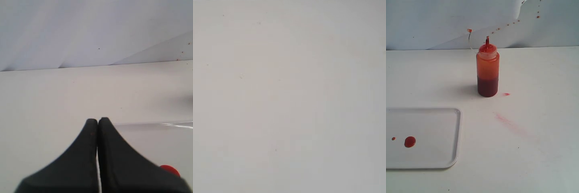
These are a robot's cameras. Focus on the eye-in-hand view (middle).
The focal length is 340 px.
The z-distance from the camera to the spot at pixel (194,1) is 69cm.
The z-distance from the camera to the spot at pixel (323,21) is 61cm.
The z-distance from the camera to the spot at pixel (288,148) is 37cm.
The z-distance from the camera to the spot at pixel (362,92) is 45cm.
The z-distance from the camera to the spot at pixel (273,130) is 39cm.
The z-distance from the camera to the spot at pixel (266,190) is 33cm.
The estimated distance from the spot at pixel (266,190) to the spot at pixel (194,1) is 50cm.
